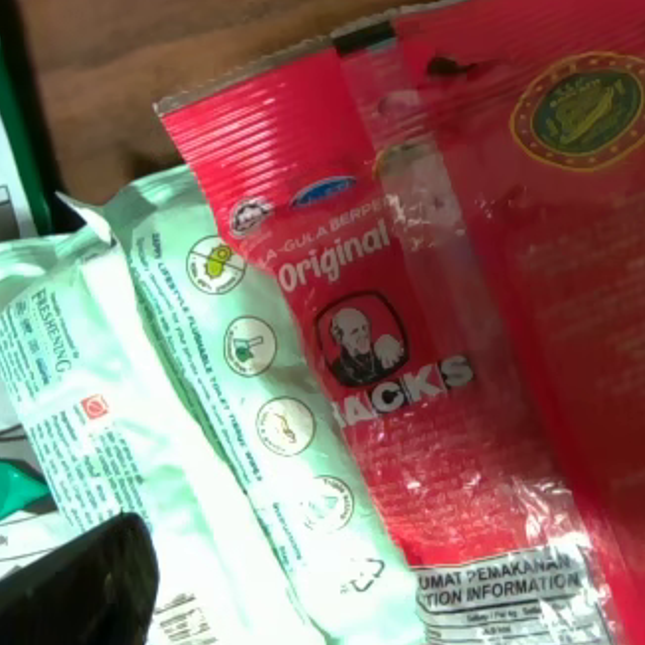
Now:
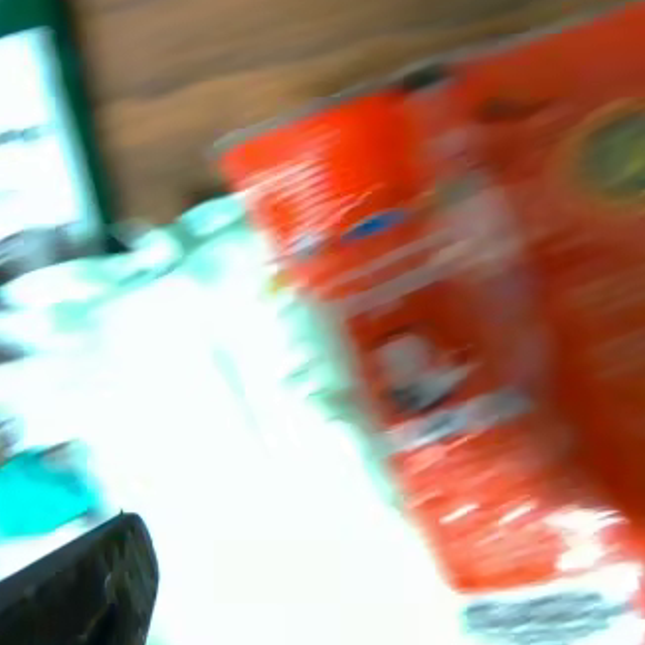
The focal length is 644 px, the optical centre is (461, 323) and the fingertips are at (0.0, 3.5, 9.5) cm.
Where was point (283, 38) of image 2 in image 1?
[222, 1]
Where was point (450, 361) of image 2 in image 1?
[398, 331]
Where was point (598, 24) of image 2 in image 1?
out of view
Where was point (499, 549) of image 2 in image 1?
[450, 522]
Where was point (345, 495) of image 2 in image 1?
[295, 474]
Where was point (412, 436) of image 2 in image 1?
[362, 410]
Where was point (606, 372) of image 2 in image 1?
[560, 335]
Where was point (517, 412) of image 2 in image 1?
[471, 380]
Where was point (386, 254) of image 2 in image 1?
[333, 220]
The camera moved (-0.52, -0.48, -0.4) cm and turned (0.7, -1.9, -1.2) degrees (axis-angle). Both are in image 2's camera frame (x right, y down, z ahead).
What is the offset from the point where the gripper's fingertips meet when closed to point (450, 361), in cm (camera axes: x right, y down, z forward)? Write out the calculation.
Same point in image 1: (398, 331)
Lens distortion: small
With the camera's turn undone = (398, 331) rotated by (-0.7, 1.9, 1.2) degrees = (419, 338)
Shift in x = 419 − 450 = -31 px
Pixels from centre = 419 − 461 = -42 px
Depth = (focal length × move right − pixels from centre × move ahead) ÷ shift = (644 × (-0.52) − (-42) × (-0.4)) ÷ (-31) = (-334.88 − 16.8) ÷ (-31) = -351.68 ÷ (-31) = 11.3 cm
Right of the camera = (x − centre x) × depth ÷ focal length = (450 − 461) × 11.3 ÷ 644 = -0.2 cm
Down from the camera = (y − centre y) × depth ÷ focal length = (361 − 323) × 11.3 ÷ 644 = 0.7 cm
Offset = (right, down, depth) − fingertips = (-0.2, 0.7, 11.3) − (0.0, 3.5, 9.5) = (-0.2, -2.8, 1.8) cm
Between the fingers? no
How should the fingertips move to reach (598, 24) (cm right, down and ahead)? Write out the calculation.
Same point in image 1: out of view, so can't triangulate
Estimated depth ≈ 12.2 cm
Right of the camera = (x − centre x) × depth ÷ focal length = (598 − 461) × 12.2 ÷ 644 = 2.6 cm
Down from the camera = (y − centre y) × depth ÷ focal length = (24 − 323) × 12.2 ÷ 644 = -5.7 cm
Offset = (right, down, depth) − fingertips = (2.6, -5.7, 12.2) − (0.0, 3.5, 9.5) = (2.6, -9.2, 2.7) cm
Between the fingers? no
